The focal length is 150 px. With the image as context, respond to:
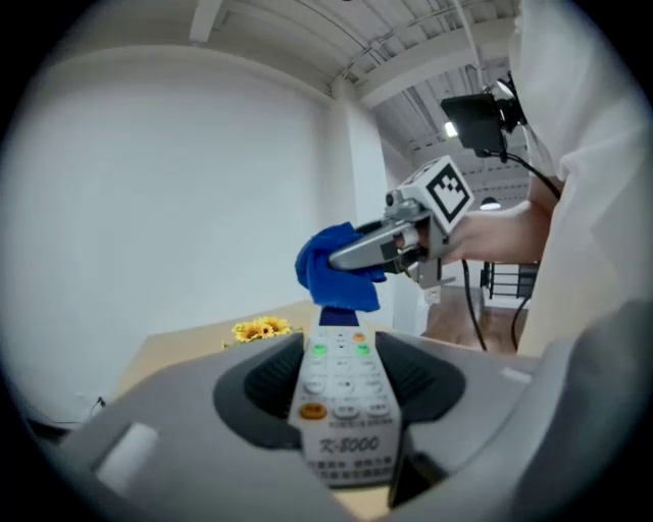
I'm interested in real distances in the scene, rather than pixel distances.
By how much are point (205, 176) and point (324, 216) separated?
2.727 ft

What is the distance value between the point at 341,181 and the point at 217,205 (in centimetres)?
85.2

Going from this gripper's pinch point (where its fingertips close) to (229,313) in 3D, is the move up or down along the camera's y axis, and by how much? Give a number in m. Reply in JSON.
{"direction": "down", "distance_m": 0.257}

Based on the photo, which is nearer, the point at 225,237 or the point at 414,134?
the point at 225,237

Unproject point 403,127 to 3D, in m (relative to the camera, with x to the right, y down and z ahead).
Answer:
(1.145, -1.985, 1.787)

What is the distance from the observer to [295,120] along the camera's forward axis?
3.169 feet

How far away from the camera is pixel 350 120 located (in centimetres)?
102.5

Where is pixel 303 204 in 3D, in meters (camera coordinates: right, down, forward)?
(-0.173, -0.379, 1.045)

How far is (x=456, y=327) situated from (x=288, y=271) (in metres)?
2.120

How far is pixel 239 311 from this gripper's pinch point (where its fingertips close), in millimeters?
884

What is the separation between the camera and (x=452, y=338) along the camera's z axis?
1346mm

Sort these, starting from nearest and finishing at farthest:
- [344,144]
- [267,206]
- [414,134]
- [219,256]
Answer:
[219,256]
[267,206]
[344,144]
[414,134]

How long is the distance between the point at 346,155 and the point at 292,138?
16.82 inches

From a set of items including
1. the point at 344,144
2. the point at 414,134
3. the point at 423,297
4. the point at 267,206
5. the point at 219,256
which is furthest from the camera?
the point at 414,134

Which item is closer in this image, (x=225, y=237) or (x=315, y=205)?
(x=225, y=237)

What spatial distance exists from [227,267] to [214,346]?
41.1cm

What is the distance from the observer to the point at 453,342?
4.234 feet

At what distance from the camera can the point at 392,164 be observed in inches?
77.11

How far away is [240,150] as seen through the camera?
2.468 feet

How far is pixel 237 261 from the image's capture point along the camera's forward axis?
784 millimetres

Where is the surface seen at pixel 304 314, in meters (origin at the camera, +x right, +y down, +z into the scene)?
(-0.130, 0.313, 0.816)

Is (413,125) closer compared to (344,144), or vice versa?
(344,144)

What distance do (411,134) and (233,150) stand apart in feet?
8.562

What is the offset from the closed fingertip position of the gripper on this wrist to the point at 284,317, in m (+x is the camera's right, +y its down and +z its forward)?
(-0.246, 0.271, 0.677)

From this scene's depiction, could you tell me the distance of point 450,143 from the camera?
178.7 cm

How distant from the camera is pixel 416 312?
141.3 cm

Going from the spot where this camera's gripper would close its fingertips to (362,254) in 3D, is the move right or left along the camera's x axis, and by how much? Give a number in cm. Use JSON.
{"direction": "right", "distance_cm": 3.0}
